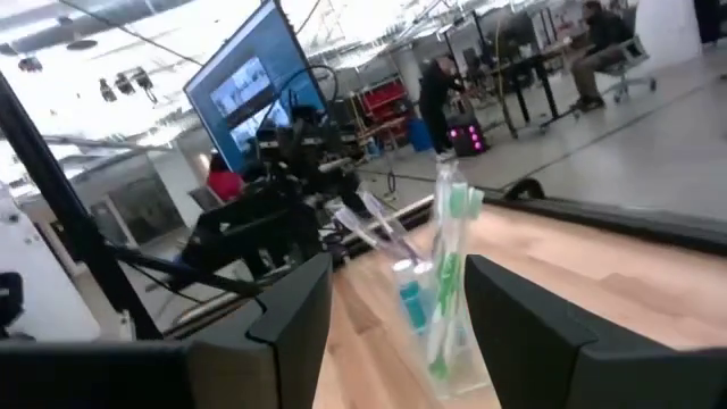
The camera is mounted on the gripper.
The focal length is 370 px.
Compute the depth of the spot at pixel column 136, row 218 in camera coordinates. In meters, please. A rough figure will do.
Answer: 4.84 m
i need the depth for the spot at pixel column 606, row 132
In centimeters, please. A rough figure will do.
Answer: 373 cm
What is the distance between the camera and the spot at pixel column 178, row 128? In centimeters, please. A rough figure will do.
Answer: 473 cm
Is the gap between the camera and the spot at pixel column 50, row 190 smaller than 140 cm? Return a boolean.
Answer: true
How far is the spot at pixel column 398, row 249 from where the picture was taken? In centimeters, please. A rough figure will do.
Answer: 49 cm
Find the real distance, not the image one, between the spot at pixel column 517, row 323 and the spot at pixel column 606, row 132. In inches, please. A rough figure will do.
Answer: 176 in
